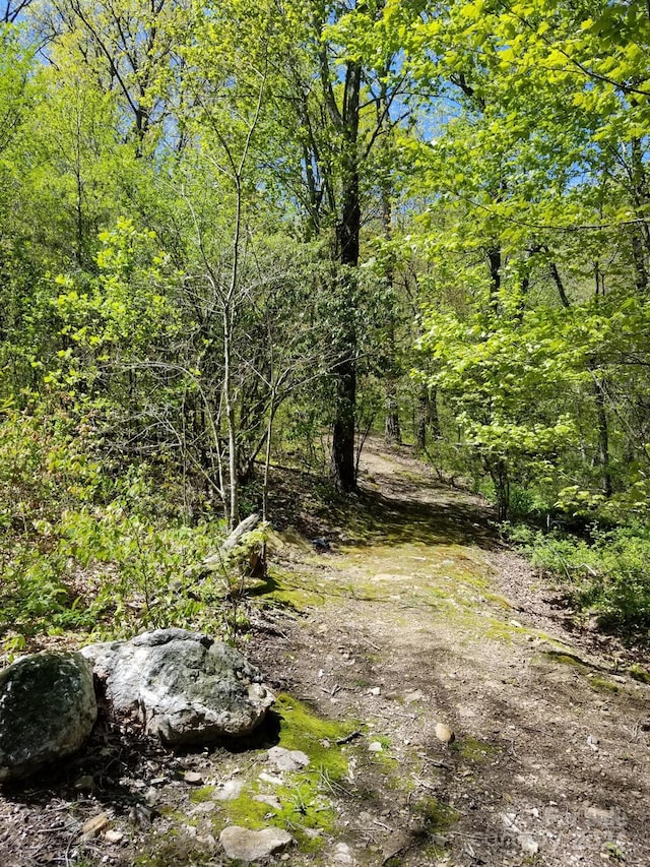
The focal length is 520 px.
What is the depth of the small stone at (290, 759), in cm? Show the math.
Endpoints: (267, 755), (309, 764)
Real span: about 21.6 cm
Span in the image = sqrt((309 - 267)^2 + (764 - 755)^2) = 43 px
Depth = focal length * real span / span in the image = 520 * 21.6 / 43 = 261.2 cm
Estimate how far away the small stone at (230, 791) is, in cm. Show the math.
Endpoints: (215, 790), (242, 790)
Real span: about 12.0 cm
Span in the image = 242 - 215 = 27 px
Depth = focal length * real span / span in the image = 520 * 12.0 / 27 = 231.1 cm
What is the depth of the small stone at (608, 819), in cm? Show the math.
Endpoints: (584, 816), (627, 821)
Real span: about 21.7 cm
Span in the image = sqrt((627 - 584)^2 + (821 - 816)^2) = 43 px
Depth = focal length * real span / span in the image = 520 * 21.7 / 43 = 262.4 cm
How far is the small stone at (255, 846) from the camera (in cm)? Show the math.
Endpoints: (218, 840), (291, 843)
Real span: about 28.5 cm
Span in the image = sqrt((291 - 218)^2 + (843 - 840)^2) = 73 px
Depth = focal length * real span / span in the image = 520 * 28.5 / 73 = 203.0 cm
